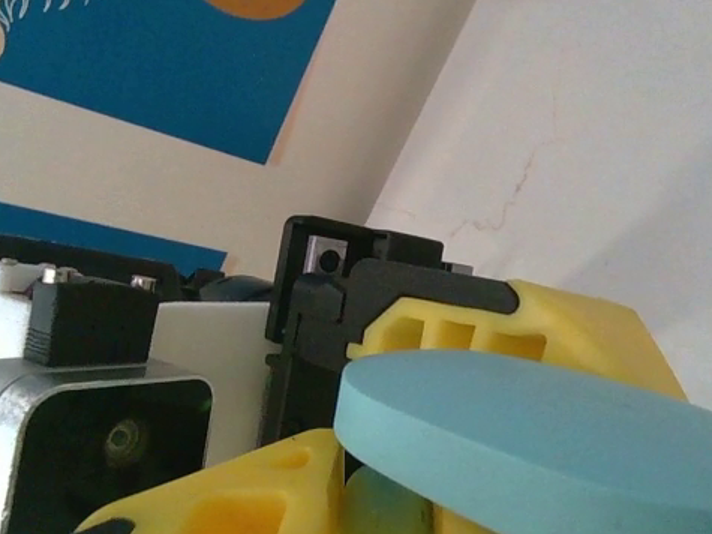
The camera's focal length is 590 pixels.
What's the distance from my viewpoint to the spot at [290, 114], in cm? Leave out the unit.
68.8
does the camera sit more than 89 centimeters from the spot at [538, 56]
No.
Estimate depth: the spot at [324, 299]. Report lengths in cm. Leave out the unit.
13.3
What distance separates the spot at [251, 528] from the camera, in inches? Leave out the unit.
2.9
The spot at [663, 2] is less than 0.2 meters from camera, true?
No.
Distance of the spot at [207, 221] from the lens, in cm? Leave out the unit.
71.8
